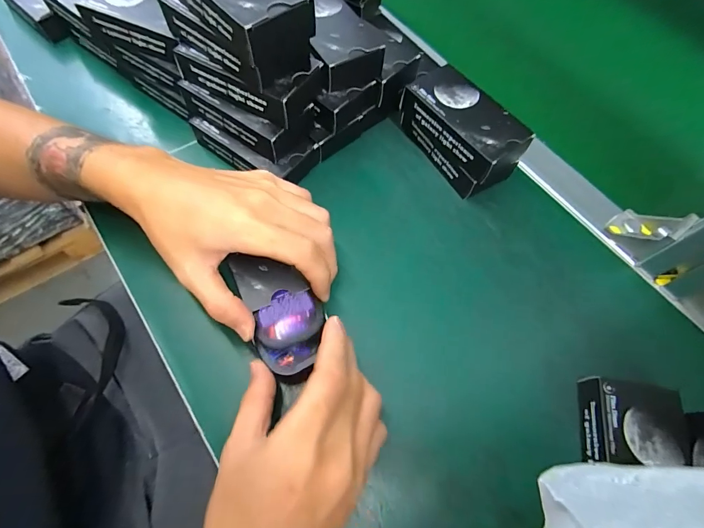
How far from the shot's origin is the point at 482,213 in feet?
1.068

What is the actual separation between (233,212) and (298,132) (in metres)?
0.111

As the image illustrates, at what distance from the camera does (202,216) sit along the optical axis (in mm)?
233

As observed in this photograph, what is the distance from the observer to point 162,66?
1.057ft

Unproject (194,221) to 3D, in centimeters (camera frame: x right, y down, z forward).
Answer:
(-9.9, -2.7, 23.3)

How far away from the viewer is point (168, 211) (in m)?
0.238

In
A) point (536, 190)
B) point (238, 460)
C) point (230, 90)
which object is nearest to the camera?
point (238, 460)

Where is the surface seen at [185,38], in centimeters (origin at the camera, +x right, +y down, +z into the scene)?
(-12.7, -17.2, 28.4)

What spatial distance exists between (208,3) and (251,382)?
0.783 ft

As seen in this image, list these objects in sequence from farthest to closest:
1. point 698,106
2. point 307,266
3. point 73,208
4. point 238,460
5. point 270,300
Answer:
point 73,208, point 698,106, point 270,300, point 307,266, point 238,460

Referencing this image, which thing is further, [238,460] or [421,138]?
[421,138]

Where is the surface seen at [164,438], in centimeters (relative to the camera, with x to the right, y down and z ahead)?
(-21.0, 19.5, 41.7)

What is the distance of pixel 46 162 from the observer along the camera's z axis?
25.9cm

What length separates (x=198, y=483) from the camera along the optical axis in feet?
1.307

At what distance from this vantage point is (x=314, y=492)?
17.6cm

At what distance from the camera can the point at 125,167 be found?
0.803 ft

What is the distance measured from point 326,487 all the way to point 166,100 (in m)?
0.359

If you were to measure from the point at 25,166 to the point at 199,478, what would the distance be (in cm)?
33.7

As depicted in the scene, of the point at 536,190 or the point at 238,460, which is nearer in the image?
the point at 238,460

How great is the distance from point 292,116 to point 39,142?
179mm

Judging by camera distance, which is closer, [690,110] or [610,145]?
[690,110]

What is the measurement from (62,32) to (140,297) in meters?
0.328

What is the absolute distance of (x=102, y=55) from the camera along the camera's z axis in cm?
38.5
